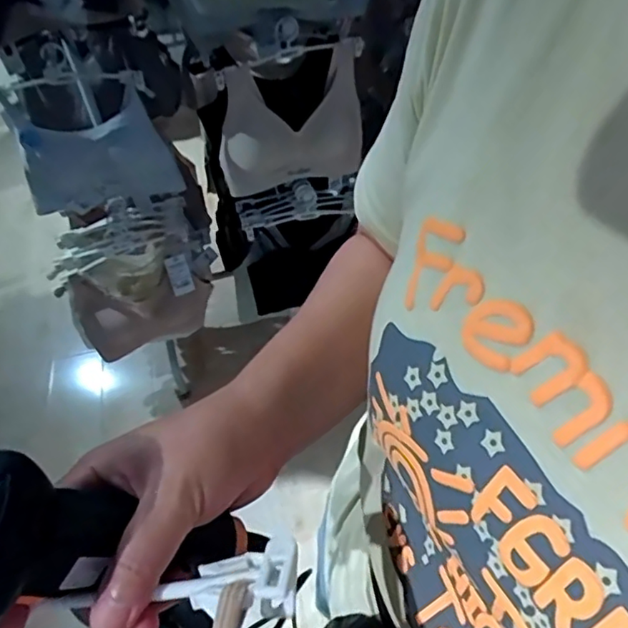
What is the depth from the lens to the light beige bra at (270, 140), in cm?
110.0
